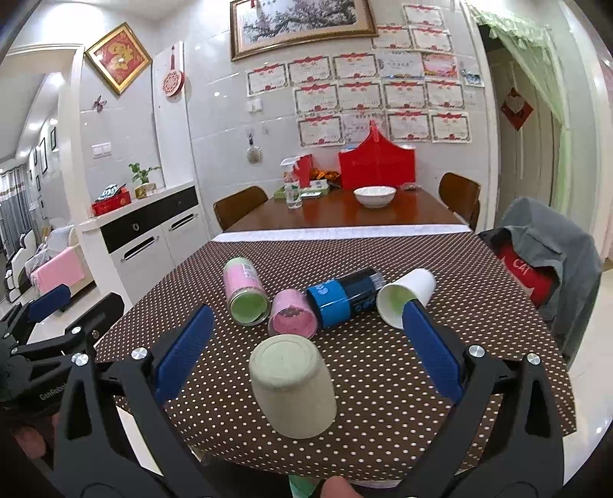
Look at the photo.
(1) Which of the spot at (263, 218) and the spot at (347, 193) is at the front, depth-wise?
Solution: the spot at (263, 218)
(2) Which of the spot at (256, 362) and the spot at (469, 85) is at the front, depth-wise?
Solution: the spot at (256, 362)
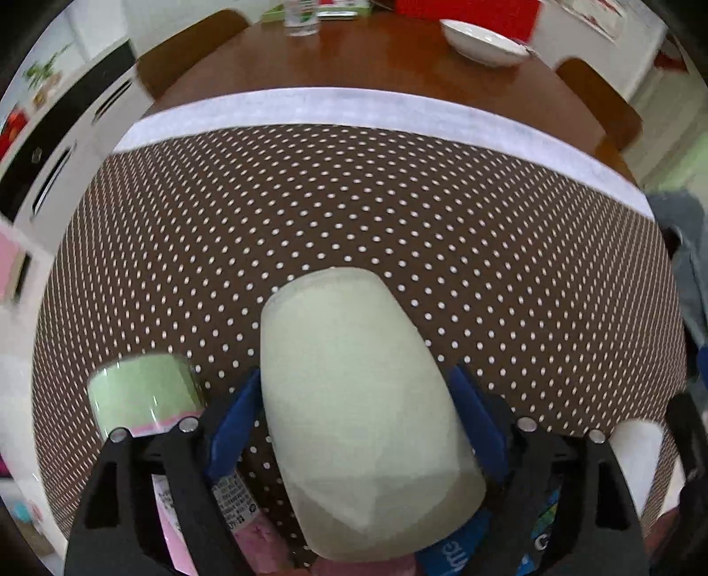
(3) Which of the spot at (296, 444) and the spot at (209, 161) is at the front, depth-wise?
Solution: the spot at (296, 444)
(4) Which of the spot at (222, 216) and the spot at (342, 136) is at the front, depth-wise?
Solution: the spot at (222, 216)
